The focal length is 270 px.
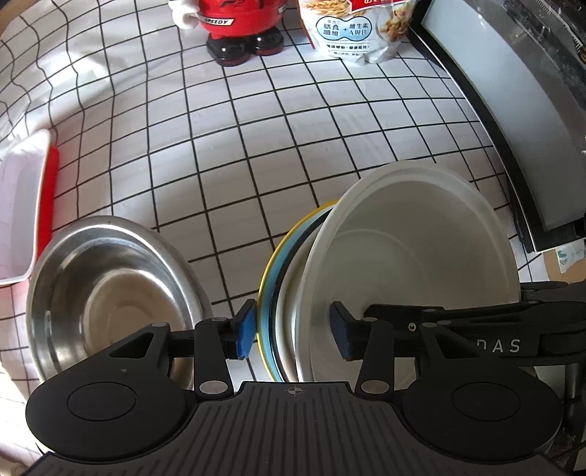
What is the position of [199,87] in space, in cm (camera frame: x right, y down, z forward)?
(-10.7, -17.4, 26.0)

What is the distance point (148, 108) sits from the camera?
0.251 metres

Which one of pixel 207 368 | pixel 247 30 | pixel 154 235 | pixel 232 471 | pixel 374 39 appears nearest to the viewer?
pixel 232 471

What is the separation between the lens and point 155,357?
0.068 meters

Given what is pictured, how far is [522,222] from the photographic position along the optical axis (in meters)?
0.238

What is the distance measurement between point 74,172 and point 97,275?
0.450 feet

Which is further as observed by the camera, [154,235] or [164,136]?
[164,136]

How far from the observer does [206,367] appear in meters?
0.067

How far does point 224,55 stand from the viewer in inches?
10.11

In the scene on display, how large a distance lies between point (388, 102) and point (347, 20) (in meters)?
0.107

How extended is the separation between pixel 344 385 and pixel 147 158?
267 millimetres

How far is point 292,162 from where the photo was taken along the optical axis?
24.7cm

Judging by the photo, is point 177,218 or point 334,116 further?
point 334,116

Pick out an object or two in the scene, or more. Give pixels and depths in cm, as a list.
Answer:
- upright stacked dishes (403, 264): 16.7 cm
- checked cloth (220, 139): 24.7 cm

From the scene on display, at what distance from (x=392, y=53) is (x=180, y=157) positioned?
0.954 ft

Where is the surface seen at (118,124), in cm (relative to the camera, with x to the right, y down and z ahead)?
(-20.1, -13.4, 24.5)

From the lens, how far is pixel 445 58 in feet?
0.860

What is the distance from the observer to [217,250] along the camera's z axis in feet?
0.740
